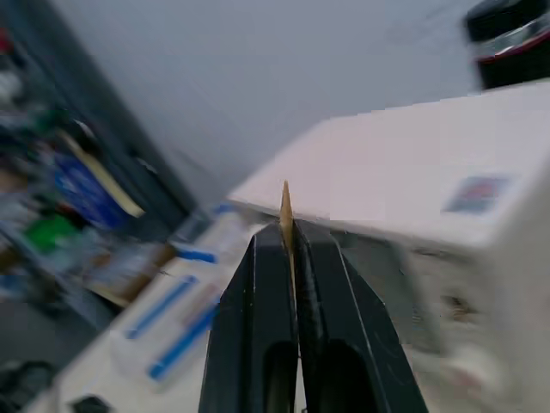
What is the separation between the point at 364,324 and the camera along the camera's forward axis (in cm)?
6.2

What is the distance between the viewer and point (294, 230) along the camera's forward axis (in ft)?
0.30

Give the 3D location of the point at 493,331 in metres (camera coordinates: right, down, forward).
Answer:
(0.135, 0.076, 0.202)

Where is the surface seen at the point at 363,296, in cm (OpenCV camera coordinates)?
(1.8, 1.8, 6.6)

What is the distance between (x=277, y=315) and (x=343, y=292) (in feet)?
0.05

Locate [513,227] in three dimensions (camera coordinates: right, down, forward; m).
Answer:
(0.128, 0.011, 0.177)

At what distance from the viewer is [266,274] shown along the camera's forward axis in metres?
0.07

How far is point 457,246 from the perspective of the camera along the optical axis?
18.3 centimetres

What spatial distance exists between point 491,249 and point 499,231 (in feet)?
0.04

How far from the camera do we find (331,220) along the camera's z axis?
25.4 centimetres

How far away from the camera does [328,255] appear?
7.5cm

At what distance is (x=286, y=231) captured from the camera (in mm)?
91

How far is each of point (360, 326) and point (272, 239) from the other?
2.7cm

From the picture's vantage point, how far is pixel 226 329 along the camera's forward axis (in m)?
0.06

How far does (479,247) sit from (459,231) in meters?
0.01

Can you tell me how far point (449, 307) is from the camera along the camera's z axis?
0.22 meters
